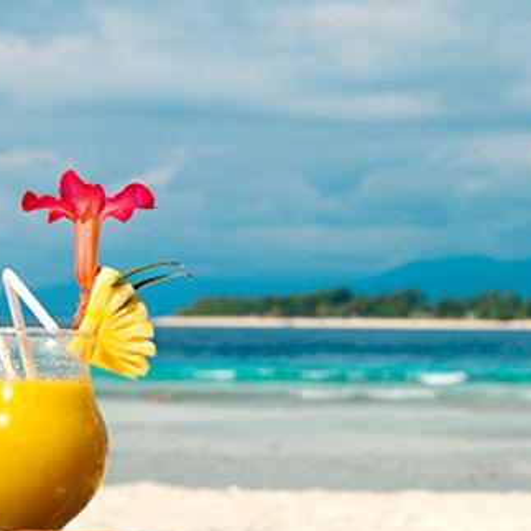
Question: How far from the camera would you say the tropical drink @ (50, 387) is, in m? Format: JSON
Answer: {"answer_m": 1.25}

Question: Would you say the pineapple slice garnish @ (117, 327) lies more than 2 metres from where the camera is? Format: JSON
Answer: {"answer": false}

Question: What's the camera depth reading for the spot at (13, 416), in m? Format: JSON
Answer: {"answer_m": 1.24}

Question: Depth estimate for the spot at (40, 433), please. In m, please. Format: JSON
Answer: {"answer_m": 1.24}

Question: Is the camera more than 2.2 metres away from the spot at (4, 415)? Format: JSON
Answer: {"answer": false}

